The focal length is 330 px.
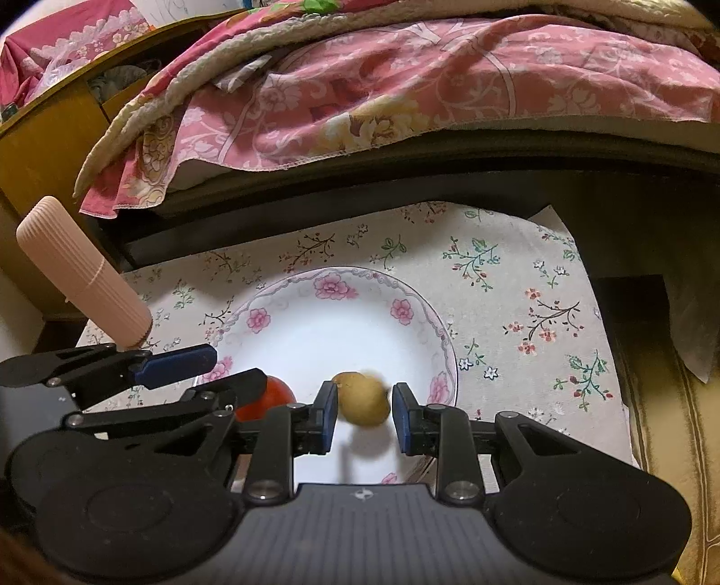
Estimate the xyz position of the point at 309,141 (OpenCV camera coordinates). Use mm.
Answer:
(-41, -131, 233)

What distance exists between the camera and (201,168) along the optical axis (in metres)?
0.287

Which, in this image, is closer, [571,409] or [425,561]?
[425,561]

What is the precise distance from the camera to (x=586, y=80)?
0.172 m

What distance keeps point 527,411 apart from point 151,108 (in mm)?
416

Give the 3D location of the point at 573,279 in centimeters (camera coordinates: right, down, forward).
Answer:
(16.1, -2.5, 22.2)

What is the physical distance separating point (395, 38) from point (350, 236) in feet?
0.610

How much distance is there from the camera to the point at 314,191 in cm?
28.6

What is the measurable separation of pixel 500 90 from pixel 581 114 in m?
0.073

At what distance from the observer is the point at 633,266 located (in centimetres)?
30.5

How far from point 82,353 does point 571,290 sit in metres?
0.328

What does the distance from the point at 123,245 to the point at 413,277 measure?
1.202ft

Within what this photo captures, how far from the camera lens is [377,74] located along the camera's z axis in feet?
0.706

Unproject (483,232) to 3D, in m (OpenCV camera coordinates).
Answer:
(0.099, -0.066, 0.262)

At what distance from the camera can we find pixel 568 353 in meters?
0.194

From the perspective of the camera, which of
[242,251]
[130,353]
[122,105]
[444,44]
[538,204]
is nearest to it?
[130,353]

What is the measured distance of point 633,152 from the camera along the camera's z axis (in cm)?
21.2

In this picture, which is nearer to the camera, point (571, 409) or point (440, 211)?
point (571, 409)

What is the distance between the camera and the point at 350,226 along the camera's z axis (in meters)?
0.306

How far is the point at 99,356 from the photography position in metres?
0.147

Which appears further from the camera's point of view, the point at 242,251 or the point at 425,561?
the point at 242,251

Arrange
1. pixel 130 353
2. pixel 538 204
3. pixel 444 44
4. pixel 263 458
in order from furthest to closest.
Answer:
pixel 538 204
pixel 444 44
pixel 130 353
pixel 263 458

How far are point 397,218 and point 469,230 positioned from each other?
6.5 centimetres
